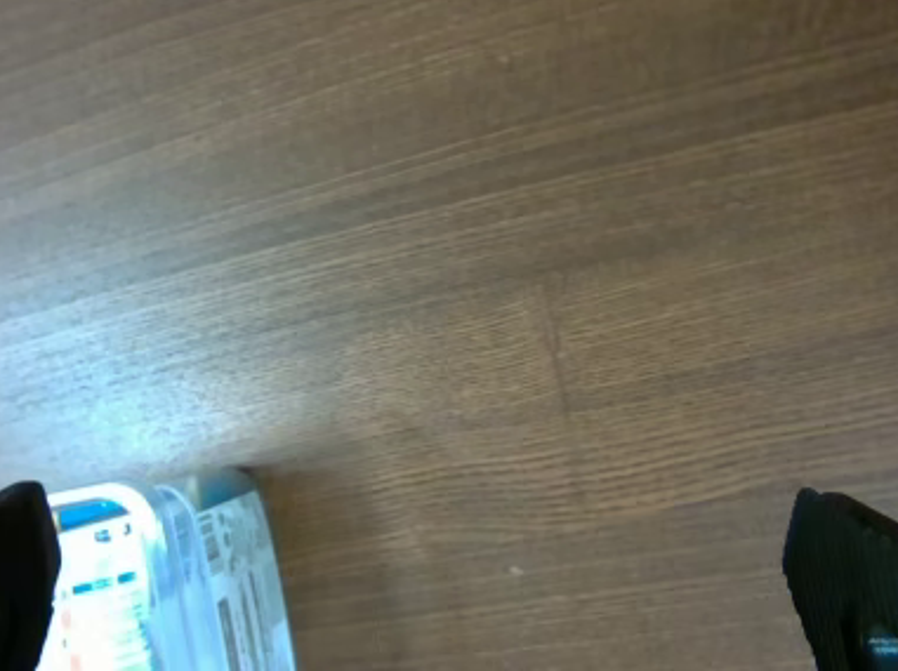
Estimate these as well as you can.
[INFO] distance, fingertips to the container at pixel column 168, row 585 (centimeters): 21.9
